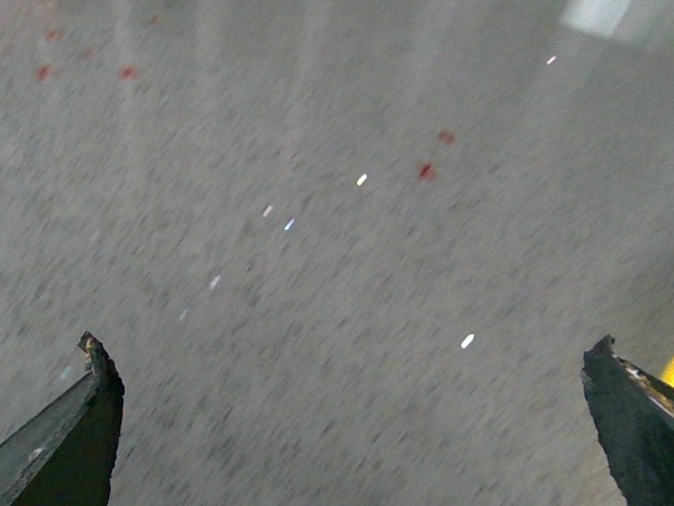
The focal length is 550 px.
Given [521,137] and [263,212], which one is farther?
[521,137]

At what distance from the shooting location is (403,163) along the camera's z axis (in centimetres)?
36.1

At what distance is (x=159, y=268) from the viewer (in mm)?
261

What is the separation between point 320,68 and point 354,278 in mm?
216

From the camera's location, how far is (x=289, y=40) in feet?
1.48

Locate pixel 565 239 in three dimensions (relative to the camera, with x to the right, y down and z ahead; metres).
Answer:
(0.135, -0.008, 0.338)

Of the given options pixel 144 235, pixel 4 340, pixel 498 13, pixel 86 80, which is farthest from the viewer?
pixel 498 13

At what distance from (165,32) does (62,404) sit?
40.7 centimetres

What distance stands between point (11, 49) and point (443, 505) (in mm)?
392

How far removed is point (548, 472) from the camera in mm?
230

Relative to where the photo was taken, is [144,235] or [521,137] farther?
[521,137]

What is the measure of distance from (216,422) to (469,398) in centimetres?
11.0

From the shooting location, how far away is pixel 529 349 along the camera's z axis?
274mm

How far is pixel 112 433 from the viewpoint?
0.291 feet

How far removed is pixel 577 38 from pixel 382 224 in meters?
0.40

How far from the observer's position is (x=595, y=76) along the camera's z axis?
519 millimetres

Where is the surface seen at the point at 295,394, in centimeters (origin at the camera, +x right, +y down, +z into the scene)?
(-1.8, 5.9, 22.9)

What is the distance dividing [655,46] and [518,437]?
512 millimetres

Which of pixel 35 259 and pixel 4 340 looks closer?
pixel 4 340

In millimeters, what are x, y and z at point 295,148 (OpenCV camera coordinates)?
(-27, -66, 349)

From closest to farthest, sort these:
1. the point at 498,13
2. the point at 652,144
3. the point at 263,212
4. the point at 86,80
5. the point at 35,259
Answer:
the point at 35,259, the point at 263,212, the point at 86,80, the point at 652,144, the point at 498,13

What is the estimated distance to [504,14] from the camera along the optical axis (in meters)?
0.59

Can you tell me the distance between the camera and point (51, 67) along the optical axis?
14.23 inches
